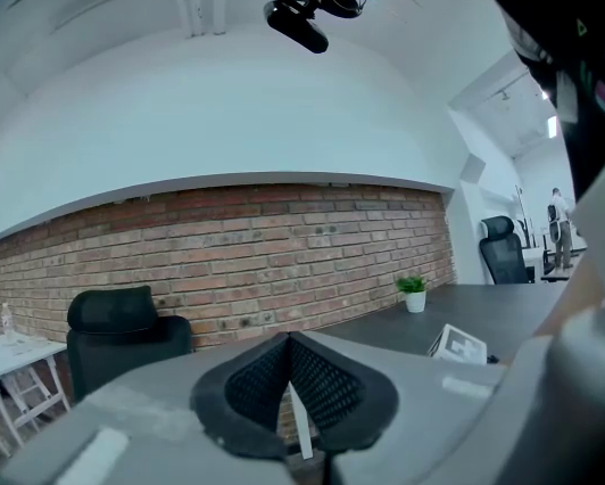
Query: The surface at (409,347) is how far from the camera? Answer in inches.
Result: 18.6 inches
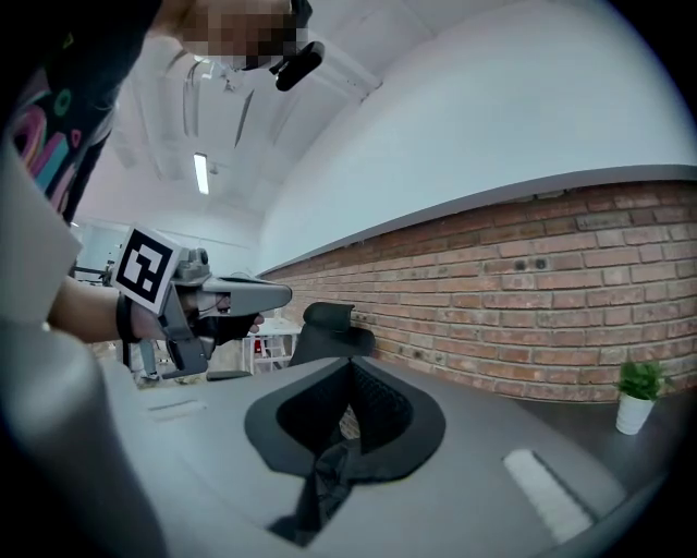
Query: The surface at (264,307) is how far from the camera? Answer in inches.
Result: 6.4 inches
